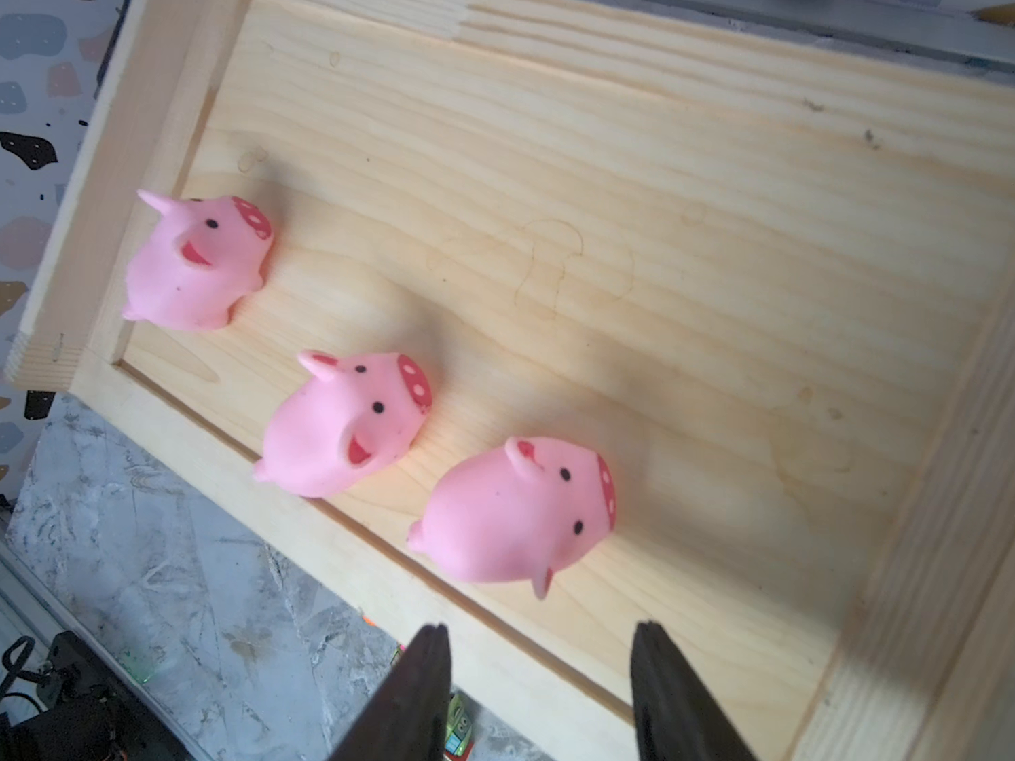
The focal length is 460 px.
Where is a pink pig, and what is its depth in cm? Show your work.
Location: (522, 504)
Opposite edges: (451, 469), (586, 552)
Apparent span = √((586 − 451)² + (552 − 469)²) = 158 px
True span ≈ 3.7 cm
Distance = focal length × true span ÷ apparent span = 460 × 3.7 ÷ 158 = 10.8 cm
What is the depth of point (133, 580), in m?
0.46
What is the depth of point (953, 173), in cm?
10.2
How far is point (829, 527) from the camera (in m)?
0.10
